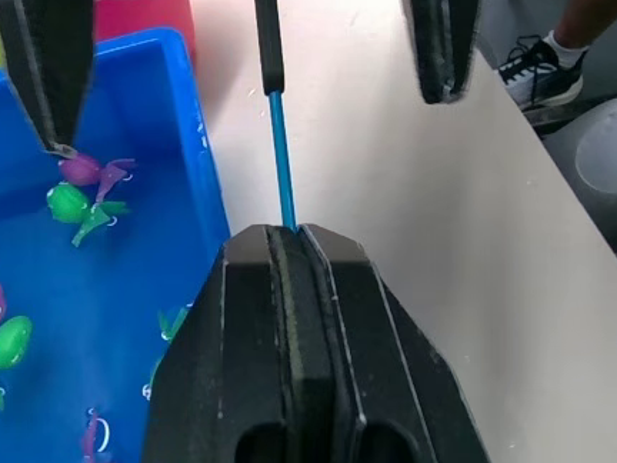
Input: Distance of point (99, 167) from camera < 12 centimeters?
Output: No
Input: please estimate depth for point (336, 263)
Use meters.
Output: 0.073 meters.
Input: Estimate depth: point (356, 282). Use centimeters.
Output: Its depth is about 7.1 centimeters.
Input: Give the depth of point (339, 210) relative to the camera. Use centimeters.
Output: Close to 30.8 centimeters.
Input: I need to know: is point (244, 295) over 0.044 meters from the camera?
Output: Yes
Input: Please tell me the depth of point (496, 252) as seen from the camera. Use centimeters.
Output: Roughly 29.3 centimeters from the viewpoint.
